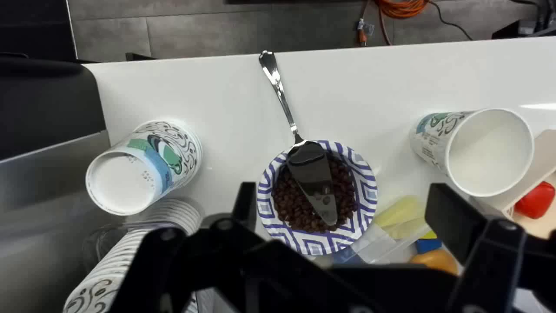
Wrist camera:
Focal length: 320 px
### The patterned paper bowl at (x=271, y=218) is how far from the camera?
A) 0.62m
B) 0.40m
B) 0.40m

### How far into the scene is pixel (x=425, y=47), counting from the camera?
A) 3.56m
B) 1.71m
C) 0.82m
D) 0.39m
D) 0.39m

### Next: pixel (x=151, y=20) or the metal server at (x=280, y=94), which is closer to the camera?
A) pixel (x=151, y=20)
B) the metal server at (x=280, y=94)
B) the metal server at (x=280, y=94)

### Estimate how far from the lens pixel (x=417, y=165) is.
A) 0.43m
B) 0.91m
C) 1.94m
A) 0.43m

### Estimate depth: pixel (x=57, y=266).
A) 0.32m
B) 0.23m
A) 0.32m

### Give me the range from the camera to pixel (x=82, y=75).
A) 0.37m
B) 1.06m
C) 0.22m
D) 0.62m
A) 0.37m

